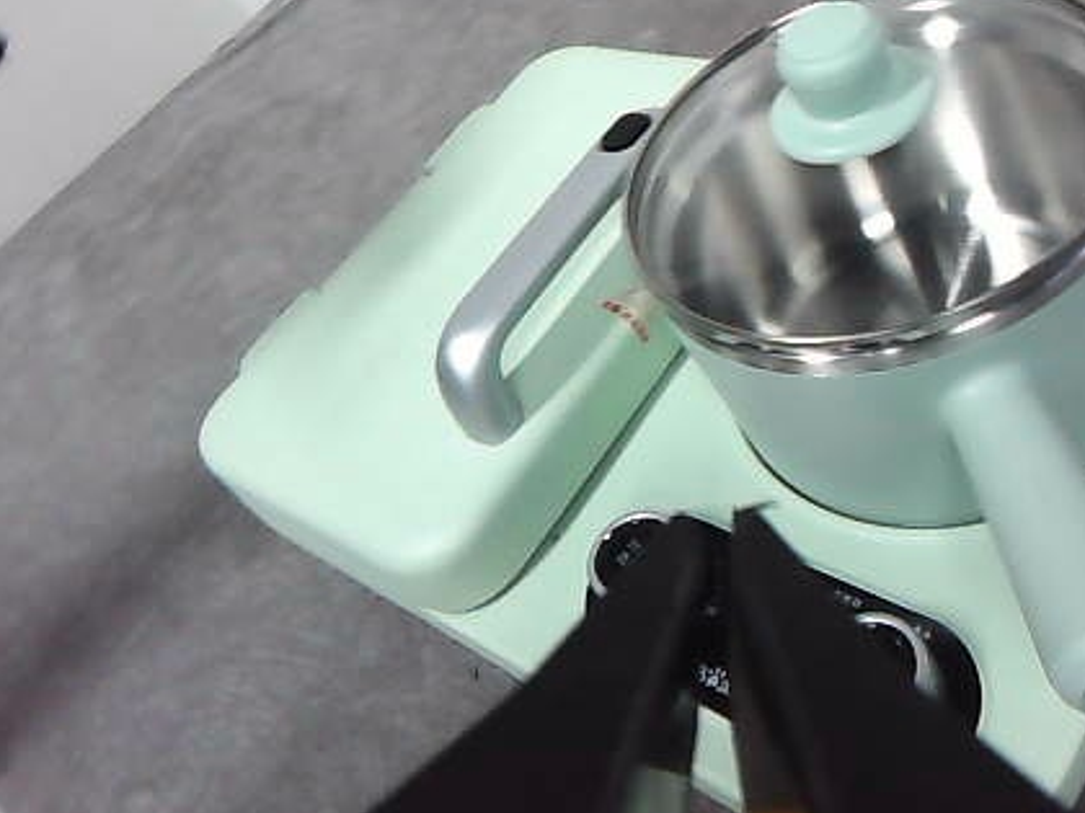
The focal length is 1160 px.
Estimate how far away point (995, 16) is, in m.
0.35
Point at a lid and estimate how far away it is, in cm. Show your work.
Position in the image: (910, 158)
Edge pixels: (822, 0), (958, 335)
Size in the image = sqrt((958 - 822)^2 + (335 - 0)^2) = 362 px
Actual size: about 10.1 cm
Distance from the camera = focal length * actual size / size in the image = 1160 * 10.1 / 362 = 32.4 cm
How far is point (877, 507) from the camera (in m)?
0.35
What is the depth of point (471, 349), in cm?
38.7
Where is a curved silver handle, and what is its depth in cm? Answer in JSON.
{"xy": [479, 398], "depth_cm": 38.9}
